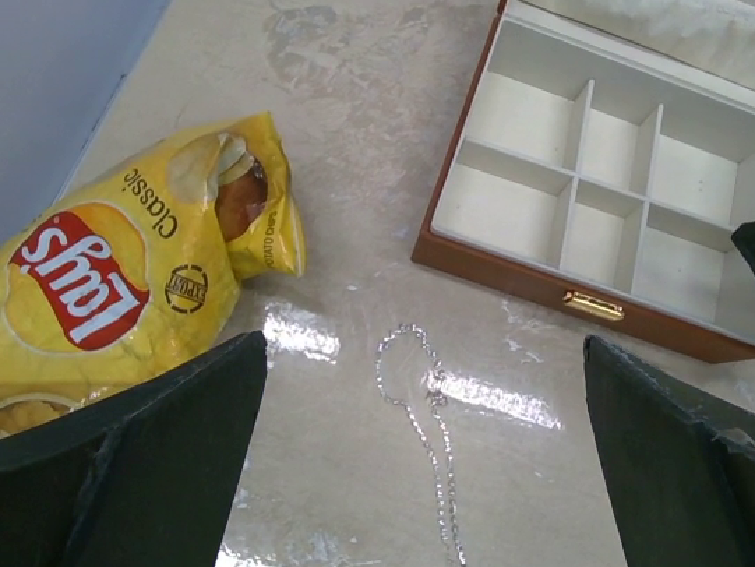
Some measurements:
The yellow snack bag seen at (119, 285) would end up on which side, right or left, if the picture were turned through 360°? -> left
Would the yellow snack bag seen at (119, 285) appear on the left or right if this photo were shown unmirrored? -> left
